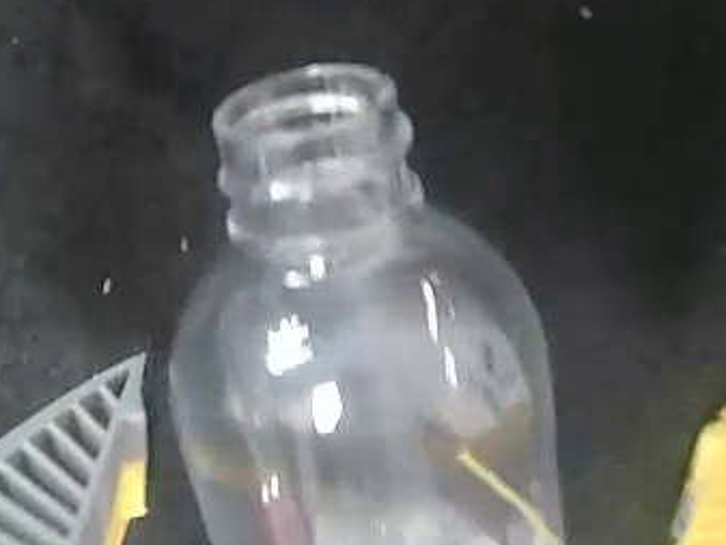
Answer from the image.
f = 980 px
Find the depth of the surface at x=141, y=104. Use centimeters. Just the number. 11.5
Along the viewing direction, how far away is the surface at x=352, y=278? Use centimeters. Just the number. 11.5
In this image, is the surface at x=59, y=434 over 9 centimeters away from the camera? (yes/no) yes
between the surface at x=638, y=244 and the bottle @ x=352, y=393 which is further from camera surface at x=638, y=244
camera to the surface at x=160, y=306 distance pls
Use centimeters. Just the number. 12.7
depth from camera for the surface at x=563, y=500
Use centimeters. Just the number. 15.4
